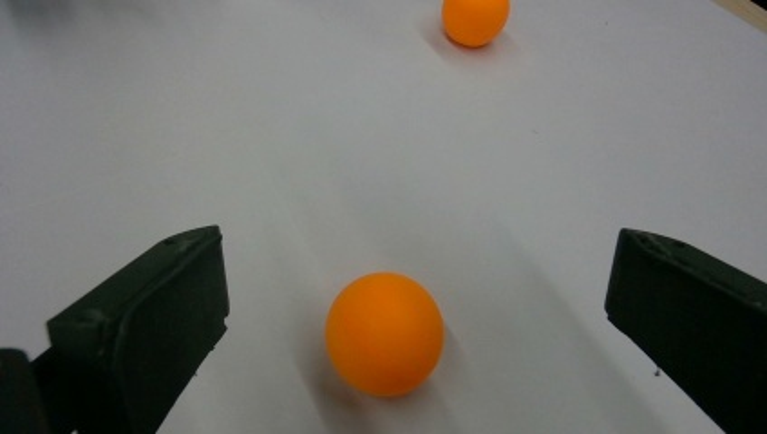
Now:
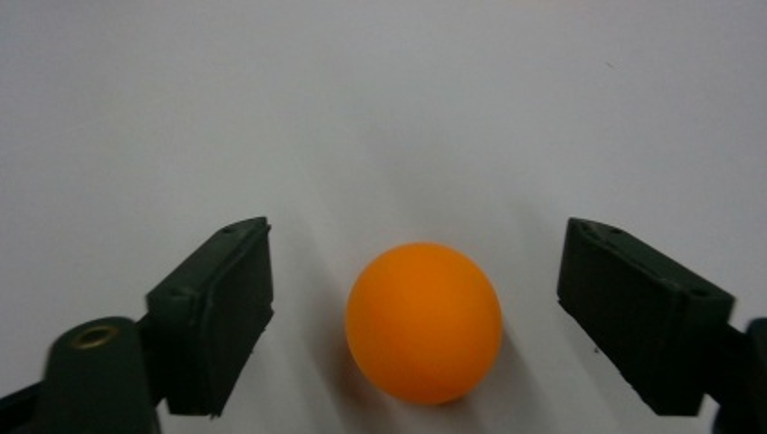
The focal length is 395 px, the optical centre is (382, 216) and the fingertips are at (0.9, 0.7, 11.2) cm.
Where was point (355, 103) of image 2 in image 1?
[333, 161]
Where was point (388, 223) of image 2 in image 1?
[359, 257]
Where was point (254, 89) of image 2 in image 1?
[248, 150]
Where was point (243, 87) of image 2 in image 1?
[239, 149]
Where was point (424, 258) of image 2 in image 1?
[386, 282]
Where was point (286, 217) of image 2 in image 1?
[274, 253]
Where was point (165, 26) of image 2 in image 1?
[175, 99]
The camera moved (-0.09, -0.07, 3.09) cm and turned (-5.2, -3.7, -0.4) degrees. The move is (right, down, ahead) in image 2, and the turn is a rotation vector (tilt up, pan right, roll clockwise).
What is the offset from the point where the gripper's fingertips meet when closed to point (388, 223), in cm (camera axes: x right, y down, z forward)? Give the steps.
Match in image 1: (359, 257)
Lens distortion: small
With the camera's turn undone = (359, 257) rotated by (5.2, 3.7, 0.4) degrees = (384, 221)
Disparity in x = 384 - 388 = -4 px, too small to triangulate
Depth ≈ 13.3 cm
Right of the camera = (x - centre x) * depth / focal length = (388 - 382) * 13.3 / 395 = 0.2 cm
Down from the camera = (y - centre y) * depth / focal length = (223 - 216) * 13.3 / 395 = 0.2 cm
Offset = (right, down, depth) - fingertips = (0.2, 0.2, 13.3) - (0.9, 0.7, 11.2) = (-0.7, -0.5, 2.1) cm
Between the fingers? no
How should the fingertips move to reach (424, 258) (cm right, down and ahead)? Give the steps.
Match in image 1: (386, 282)
Lens distortion: small
With the camera's turn undone = (386, 282) rotated by (5.2, 3.7, 0.4) degrees = (411, 246)
Disparity in x = 411 - 424 = -13 px
Pixels from centre = 411 - 382 = 29 px
Depth = (focal length * move right - pixels from centre * move ahead) / disparity = (395 * (-0.09) - 29 * 3.09) / (-13) = (-35.55 - 89.61) / (-13) = -125.16 / (-13) = 9.6 cm
Right of the camera = (x - centre x) * depth / focal length = (424 - 382) * 9.6 / 395 = 1.0 cm
Down from the camera = (y - centre y) * depth / focal length = (258 - 216) * 9.6 / 395 = 1.0 cm
Offset = (right, down, depth) - fingertips = (1.0, 1.0, 9.6) - (0.9, 0.7, 11.2) = (0.1, 0.3, -1.6) cm
Between the fingers? yes
